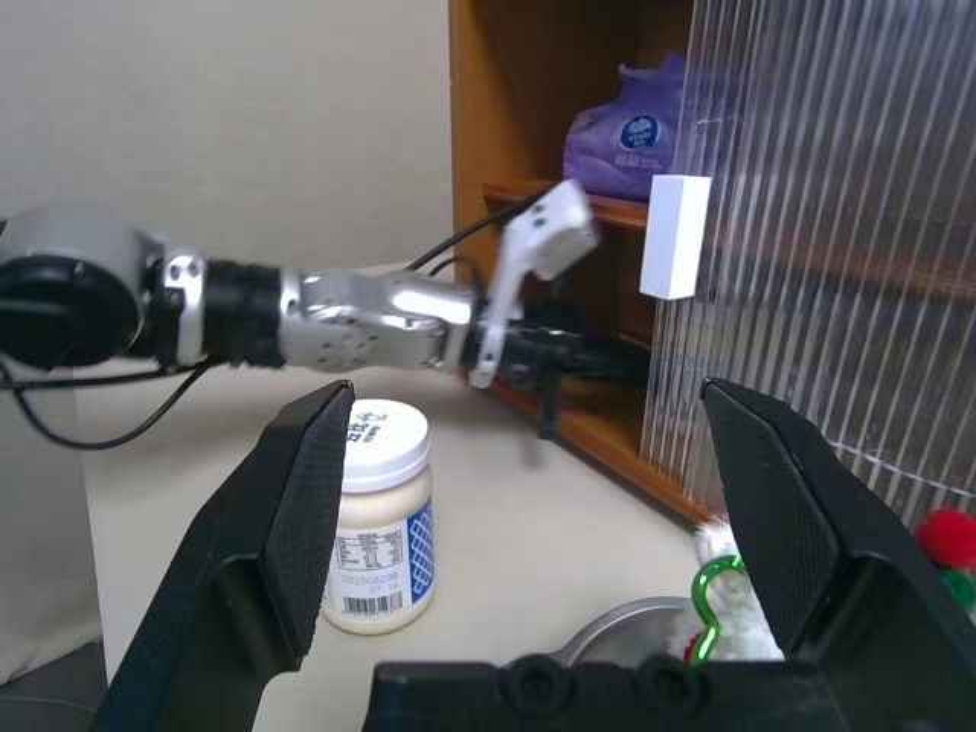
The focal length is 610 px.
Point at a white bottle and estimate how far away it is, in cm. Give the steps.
Pixel: (382, 568)
Opposite edges: (373, 634), (406, 404)
Size in pixels = sqrt((406 - 373)^2 + (634 - 404)^2) = 232 px
True size: about 10.5 cm
Depth = focal length * true size / size in pixels = 610 * 10.5 / 232 = 27.6 cm
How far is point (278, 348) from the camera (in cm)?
33.0
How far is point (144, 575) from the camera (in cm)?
30.6
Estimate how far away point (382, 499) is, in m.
0.250
